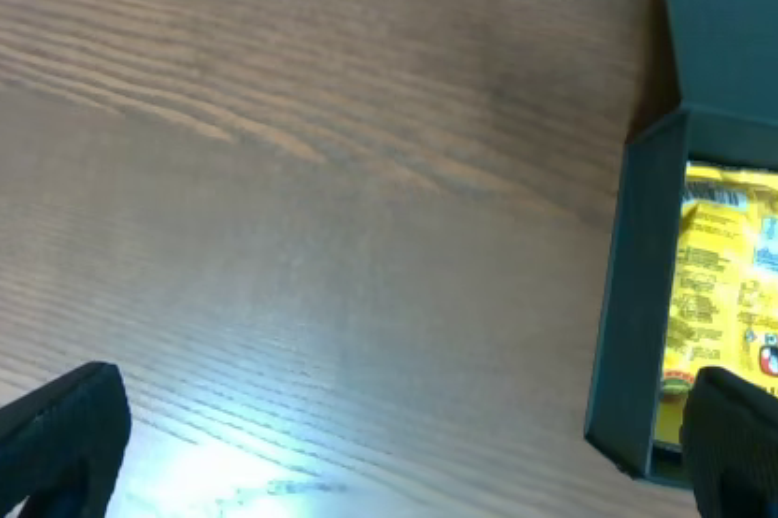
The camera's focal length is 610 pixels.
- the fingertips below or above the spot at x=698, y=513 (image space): above
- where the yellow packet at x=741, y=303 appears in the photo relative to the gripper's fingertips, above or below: above
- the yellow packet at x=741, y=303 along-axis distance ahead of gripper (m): 0.198
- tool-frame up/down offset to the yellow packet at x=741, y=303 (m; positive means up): -0.134
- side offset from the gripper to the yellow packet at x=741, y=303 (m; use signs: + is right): 0.188
